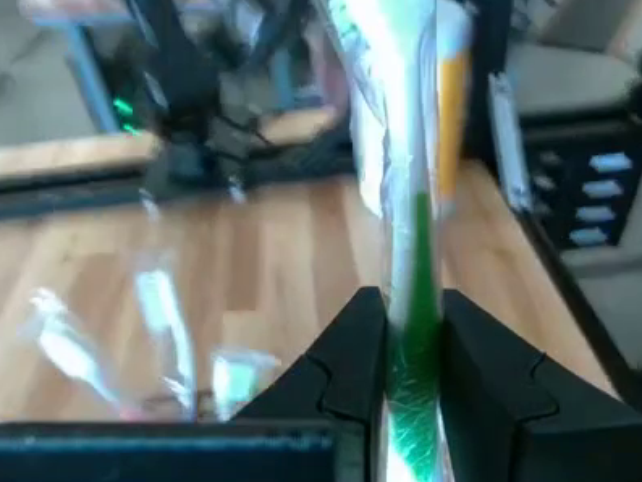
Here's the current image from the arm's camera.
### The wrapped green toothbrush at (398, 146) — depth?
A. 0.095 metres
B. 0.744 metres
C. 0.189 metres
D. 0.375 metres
A. 0.095 metres

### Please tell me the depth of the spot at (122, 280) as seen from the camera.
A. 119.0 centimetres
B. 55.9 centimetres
B. 55.9 centimetres

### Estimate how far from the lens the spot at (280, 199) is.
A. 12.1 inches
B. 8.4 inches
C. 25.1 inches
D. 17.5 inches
C. 25.1 inches

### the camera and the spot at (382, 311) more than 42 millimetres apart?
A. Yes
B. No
A. Yes

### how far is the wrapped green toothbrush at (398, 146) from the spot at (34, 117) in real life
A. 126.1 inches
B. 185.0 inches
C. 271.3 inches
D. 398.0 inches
A. 126.1 inches

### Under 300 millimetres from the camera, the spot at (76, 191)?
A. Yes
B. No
B. No

